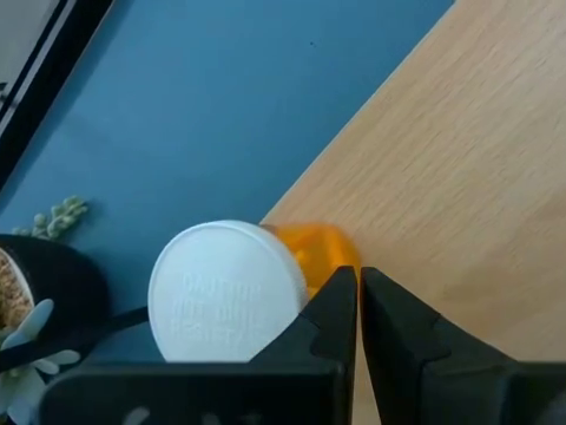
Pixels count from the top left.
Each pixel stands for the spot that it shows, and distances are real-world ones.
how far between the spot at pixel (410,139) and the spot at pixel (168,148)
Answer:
7.2 inches.
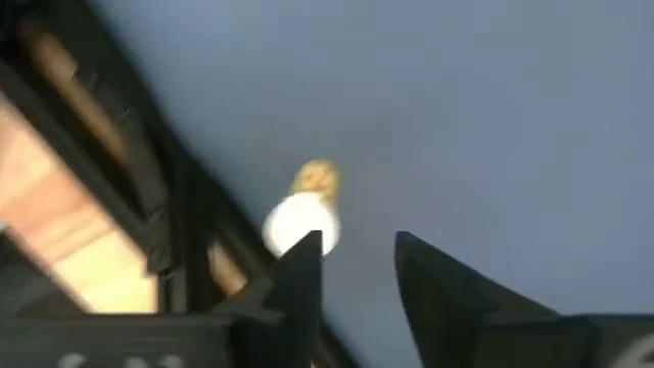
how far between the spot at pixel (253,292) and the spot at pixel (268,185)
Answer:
7.1 inches.
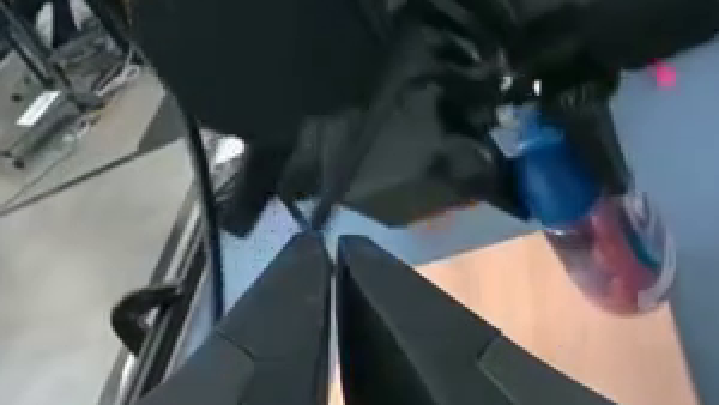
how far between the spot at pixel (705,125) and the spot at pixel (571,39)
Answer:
14.0 inches.
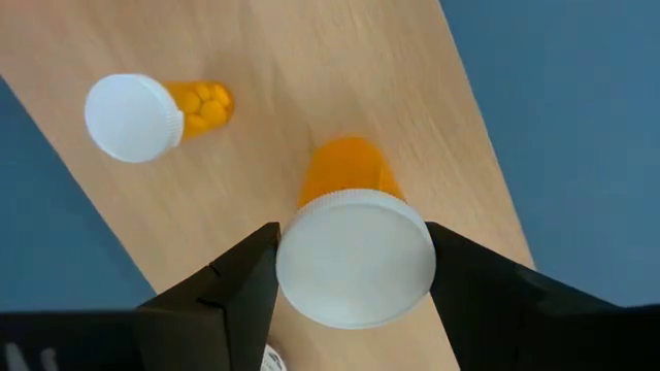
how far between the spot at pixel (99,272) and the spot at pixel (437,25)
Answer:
11.5 inches.
